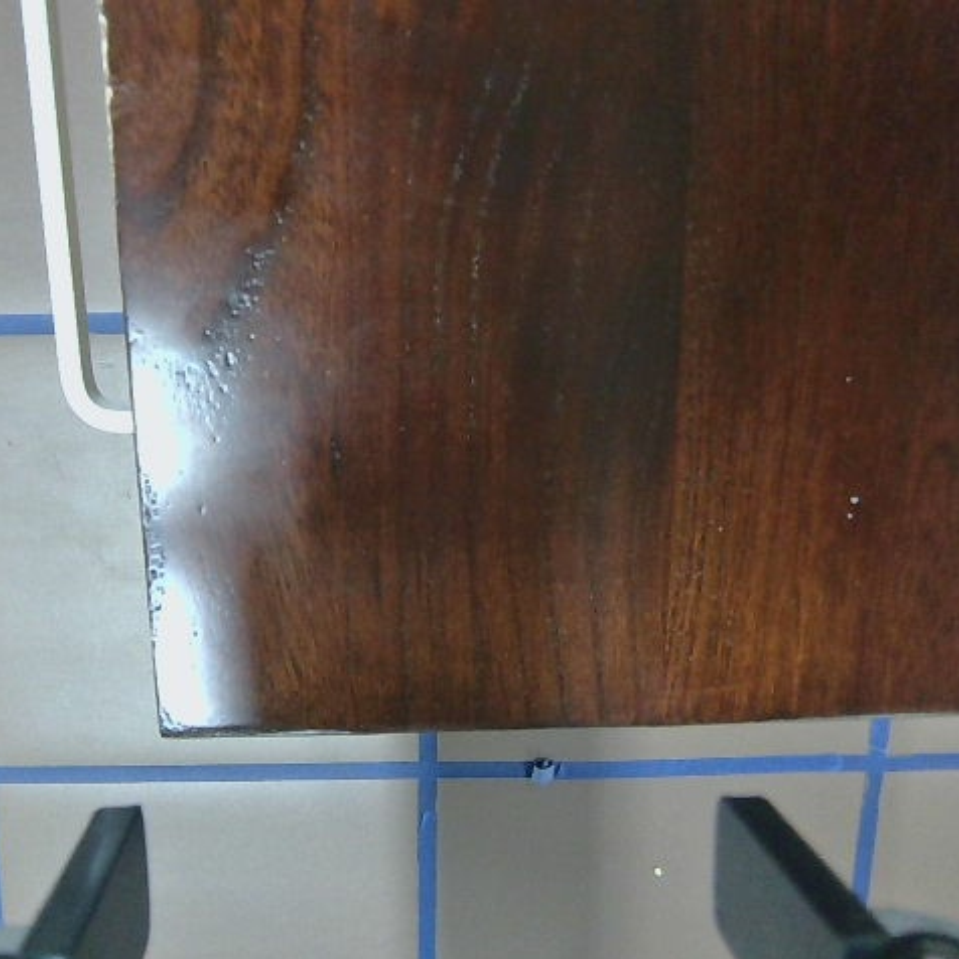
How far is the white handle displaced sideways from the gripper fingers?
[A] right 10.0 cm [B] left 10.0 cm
B
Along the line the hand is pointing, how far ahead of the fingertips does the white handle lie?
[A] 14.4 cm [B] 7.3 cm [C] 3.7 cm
A
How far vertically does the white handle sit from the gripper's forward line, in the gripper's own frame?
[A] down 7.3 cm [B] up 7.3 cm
B
